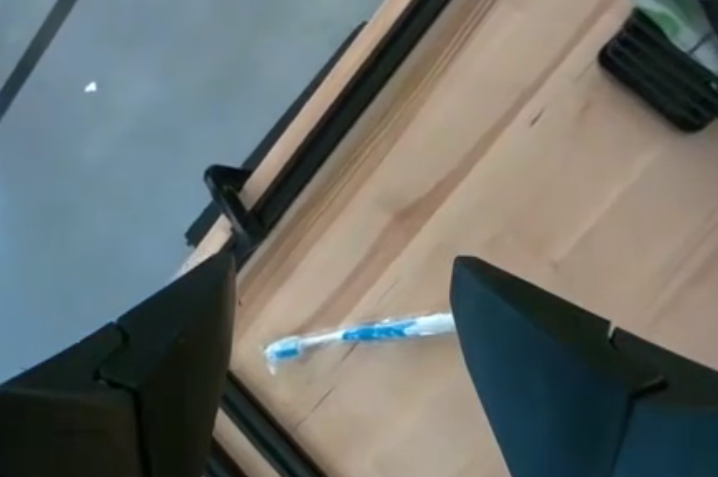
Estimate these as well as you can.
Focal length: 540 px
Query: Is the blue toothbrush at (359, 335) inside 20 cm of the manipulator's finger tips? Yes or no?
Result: no
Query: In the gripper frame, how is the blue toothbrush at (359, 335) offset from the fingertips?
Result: right: 3.8 cm, down: 19.0 cm, forward: 26.0 cm
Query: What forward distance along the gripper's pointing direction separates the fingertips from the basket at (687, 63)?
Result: 22.8 cm
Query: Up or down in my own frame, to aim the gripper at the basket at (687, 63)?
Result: up
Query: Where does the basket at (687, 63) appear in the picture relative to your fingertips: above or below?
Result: above
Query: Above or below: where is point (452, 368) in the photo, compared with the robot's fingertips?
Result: below
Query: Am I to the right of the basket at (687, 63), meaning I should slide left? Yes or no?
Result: no
